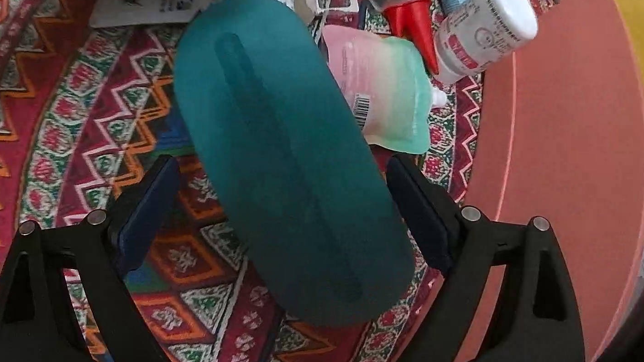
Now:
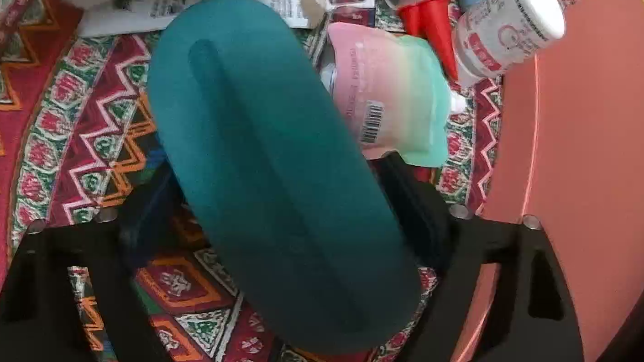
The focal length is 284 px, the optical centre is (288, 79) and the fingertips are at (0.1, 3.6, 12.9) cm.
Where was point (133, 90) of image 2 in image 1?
[147, 79]
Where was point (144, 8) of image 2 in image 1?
[153, 3]
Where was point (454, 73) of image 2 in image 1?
[437, 70]
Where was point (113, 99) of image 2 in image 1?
[128, 87]
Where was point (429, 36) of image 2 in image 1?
[412, 36]
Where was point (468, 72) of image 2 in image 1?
[448, 69]
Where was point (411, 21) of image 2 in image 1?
[395, 21]
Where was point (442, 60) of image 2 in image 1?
[423, 57]
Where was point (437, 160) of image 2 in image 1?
[421, 148]
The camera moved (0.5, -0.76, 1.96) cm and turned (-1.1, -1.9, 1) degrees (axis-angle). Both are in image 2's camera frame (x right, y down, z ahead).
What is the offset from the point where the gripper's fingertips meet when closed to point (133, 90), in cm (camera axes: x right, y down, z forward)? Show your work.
Match in image 1: (147, 79)
Lens distortion: too large to triangulate
Depth by eye ≈ 13.8 cm
Right of the camera ≈ -8.4 cm
Down from the camera ≈ 0.6 cm
From the fingertips = (right, down, depth) - fingertips = (-8.4, 0.6, 13.8) - (0.1, 3.6, 12.9) = (-8.5, -3.0, 0.9) cm
Between the fingers? no
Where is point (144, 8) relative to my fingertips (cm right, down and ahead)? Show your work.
Match in image 1: (153, 3)
Lens distortion: too large to triangulate
Depth by eye ≈ 15.2 cm
Right of the camera ≈ -8.8 cm
Down from the camera ≈ -4.3 cm
From the fingertips = (right, down, depth) - fingertips = (-8.8, -4.3, 15.2) - (0.1, 3.6, 12.9) = (-8.9, -7.9, 2.3) cm
Between the fingers? no
